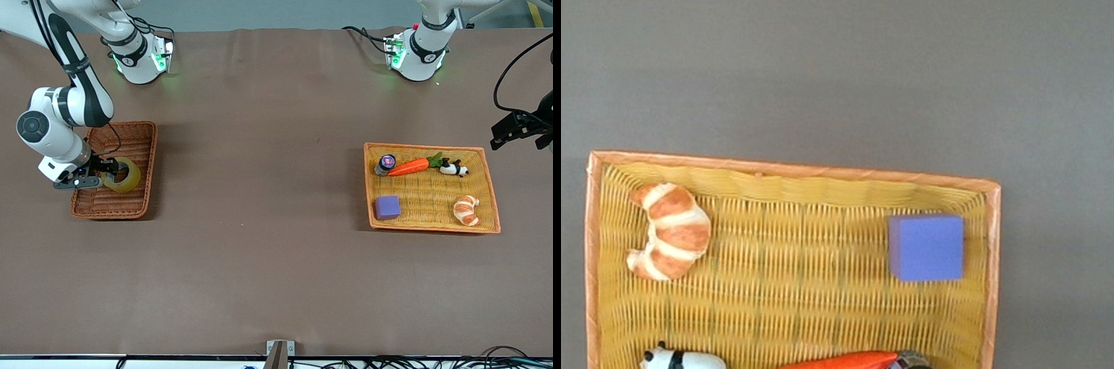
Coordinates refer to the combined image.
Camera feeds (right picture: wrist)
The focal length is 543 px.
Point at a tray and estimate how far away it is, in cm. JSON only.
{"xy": [595, 311], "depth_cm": 53.1}
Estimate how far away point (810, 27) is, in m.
0.563
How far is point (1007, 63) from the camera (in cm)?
56.8
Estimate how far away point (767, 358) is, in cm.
59.4
